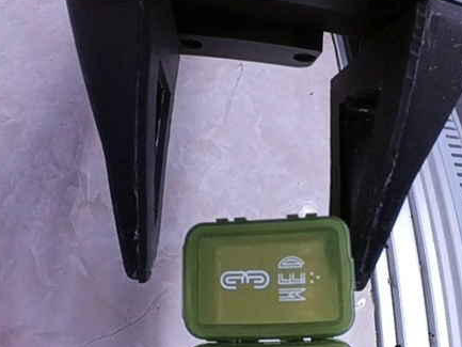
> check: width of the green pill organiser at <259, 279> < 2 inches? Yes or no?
Yes.
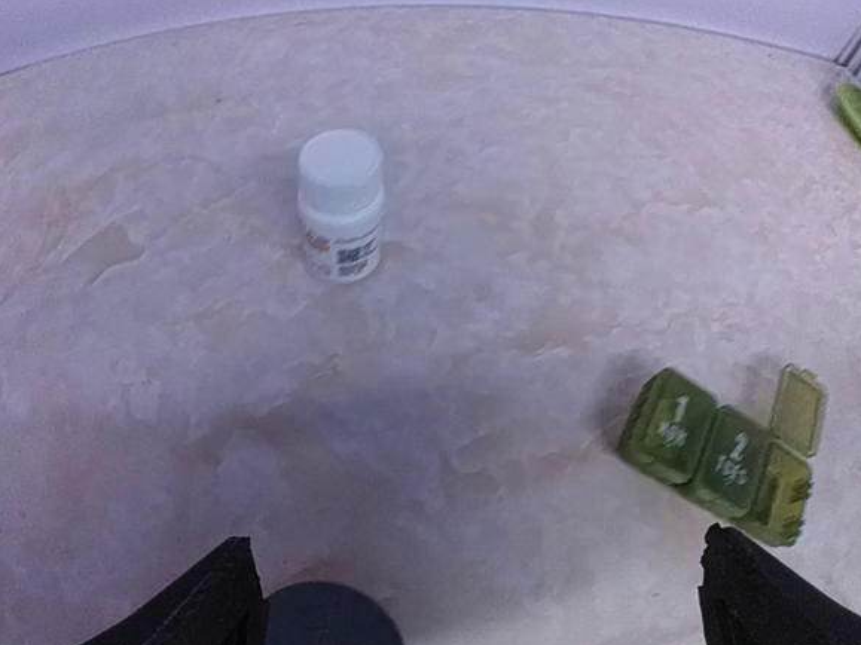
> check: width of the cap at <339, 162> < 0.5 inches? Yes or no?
No.
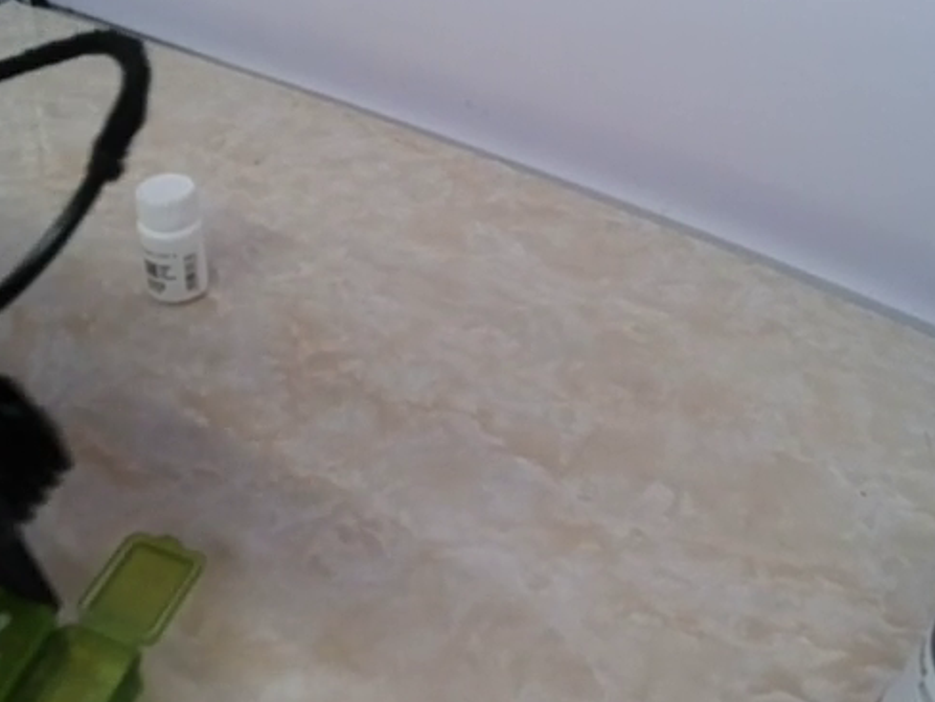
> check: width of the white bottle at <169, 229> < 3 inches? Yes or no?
Yes.
